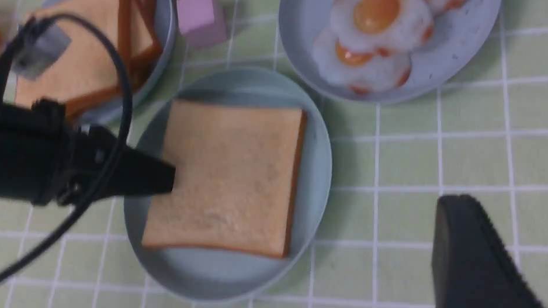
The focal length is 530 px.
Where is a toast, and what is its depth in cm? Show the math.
Position in the image: (233, 145)
Edges: (215, 248), (233, 107)
Size in pixels = √((233 - 215)² + (248 - 107)²) = 142 px
Physical size ≈ 11.5 cm
Distance from the camera = focal length · physical size / size in pixels = 530 · 11.5 / 142 = 42.9 cm
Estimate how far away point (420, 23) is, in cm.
41.3
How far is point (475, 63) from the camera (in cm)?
40.9
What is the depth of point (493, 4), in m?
0.408
